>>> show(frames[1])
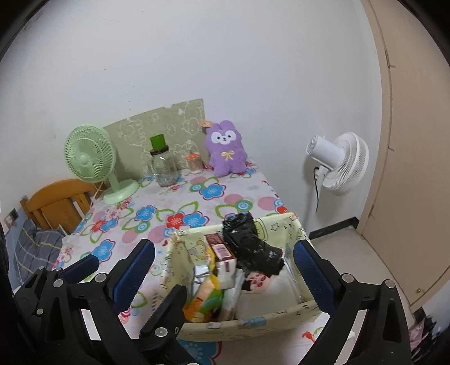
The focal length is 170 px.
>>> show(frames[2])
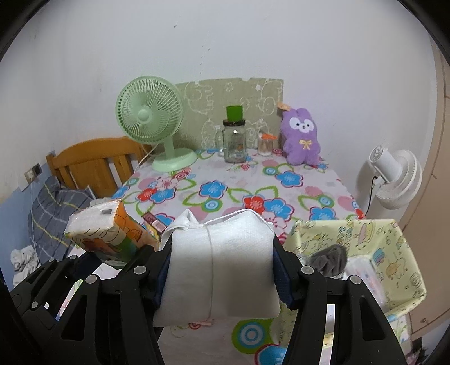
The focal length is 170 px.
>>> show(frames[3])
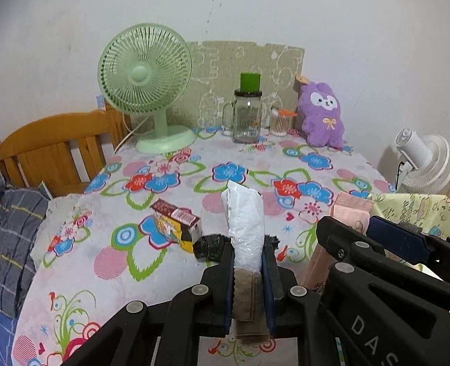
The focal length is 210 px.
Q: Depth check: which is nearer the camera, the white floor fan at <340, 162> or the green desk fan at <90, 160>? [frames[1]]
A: The green desk fan.
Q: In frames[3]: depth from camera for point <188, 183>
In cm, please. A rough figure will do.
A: 41 cm.
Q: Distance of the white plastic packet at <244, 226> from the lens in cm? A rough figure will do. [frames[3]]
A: 11 cm.
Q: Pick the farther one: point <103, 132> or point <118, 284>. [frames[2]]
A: Point <103, 132>.
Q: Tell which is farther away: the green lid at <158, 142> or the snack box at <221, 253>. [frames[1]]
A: The green lid.
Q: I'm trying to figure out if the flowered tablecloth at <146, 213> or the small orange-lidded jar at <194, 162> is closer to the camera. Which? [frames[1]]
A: The flowered tablecloth.
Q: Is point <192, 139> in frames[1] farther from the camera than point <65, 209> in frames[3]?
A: Yes.
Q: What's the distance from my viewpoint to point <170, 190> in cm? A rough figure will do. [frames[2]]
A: 47 cm.
